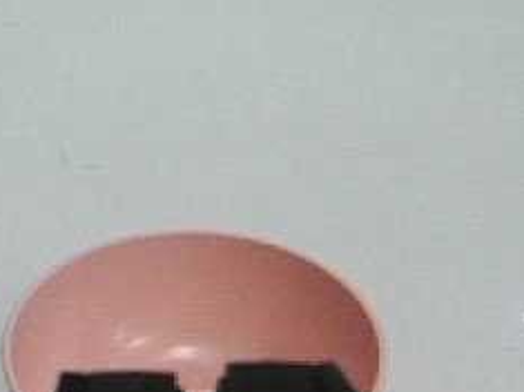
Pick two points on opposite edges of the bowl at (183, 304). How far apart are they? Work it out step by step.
True size ≈ 13.3 cm
Edges: (5, 338), (380, 338)
Apparent size = 380 − 5 = 375 px
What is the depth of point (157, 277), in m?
0.44
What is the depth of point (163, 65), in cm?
71.9
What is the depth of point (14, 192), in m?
0.58
